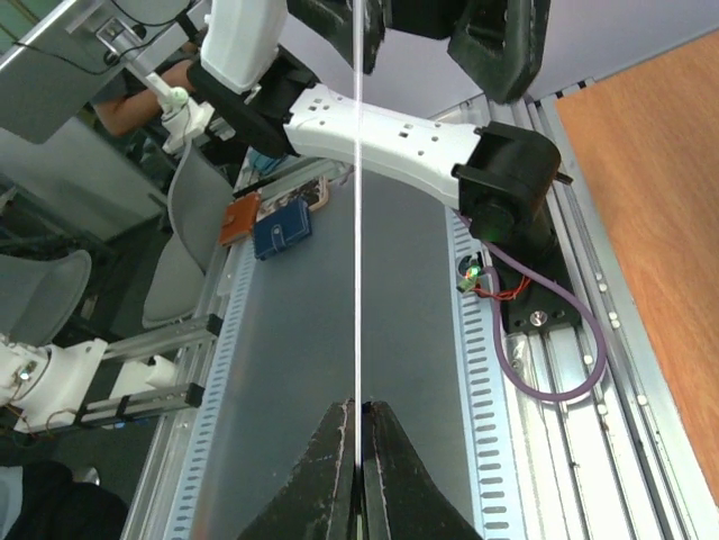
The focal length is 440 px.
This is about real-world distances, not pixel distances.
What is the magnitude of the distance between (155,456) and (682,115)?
30.32 inches

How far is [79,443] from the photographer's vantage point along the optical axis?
2.260 metres

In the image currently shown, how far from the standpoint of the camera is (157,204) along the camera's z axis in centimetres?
342.4

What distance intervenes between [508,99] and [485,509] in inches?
13.53

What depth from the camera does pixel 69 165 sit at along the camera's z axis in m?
3.074

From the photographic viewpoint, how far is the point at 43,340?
46.64 inches

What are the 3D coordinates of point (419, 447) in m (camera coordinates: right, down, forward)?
(0.060, 0.172, 0.420)

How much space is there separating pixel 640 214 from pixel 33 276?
167.4cm

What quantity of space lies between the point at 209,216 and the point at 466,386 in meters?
0.681

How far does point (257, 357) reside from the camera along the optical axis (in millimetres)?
613

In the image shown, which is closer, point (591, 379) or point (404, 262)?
point (591, 379)

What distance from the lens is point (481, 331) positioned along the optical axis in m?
0.453

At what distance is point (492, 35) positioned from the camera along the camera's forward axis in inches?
6.61

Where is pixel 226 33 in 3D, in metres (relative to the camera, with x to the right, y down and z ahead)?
(-0.111, -0.200, 0.375)

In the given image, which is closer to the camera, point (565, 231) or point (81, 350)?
point (565, 231)

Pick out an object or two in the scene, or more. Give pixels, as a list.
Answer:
- card [357, 203]

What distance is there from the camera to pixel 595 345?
387 mm

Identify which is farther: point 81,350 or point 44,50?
point 81,350
